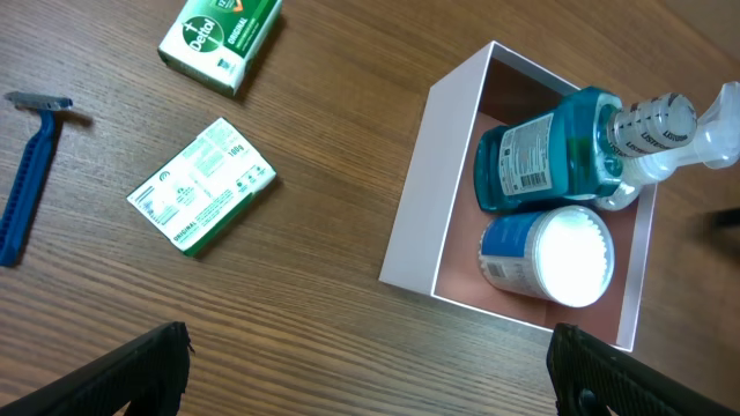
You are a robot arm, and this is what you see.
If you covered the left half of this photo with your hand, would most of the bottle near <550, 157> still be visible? yes
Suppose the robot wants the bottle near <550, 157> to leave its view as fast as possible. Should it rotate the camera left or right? left
